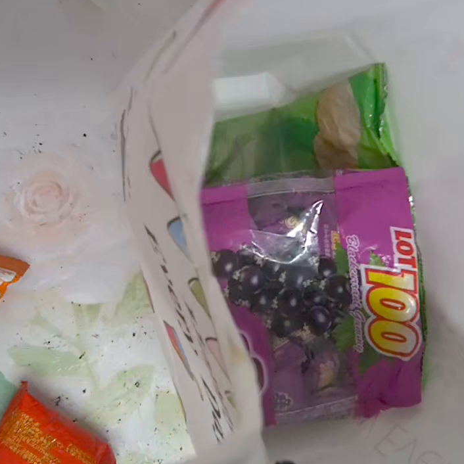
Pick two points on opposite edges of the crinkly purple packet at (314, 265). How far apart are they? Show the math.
True size ~ 11.0 cm
Edge pixels: (302, 177), (337, 416)
Size in the image = sqrt((337 - 302)**2 + (416 - 177)**2) = 242 px
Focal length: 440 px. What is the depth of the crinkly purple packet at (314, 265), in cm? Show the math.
Depth = focal length * true size / size in the image = 440 * 11.0 / 242 = 20.0 cm
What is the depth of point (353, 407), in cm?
21.5
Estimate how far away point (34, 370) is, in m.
0.300
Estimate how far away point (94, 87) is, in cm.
32.9
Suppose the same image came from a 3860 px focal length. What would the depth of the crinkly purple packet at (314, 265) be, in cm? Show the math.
Depth = focal length * true size / size in the image = 3860 * 11.0 / 242 = 175.5 cm
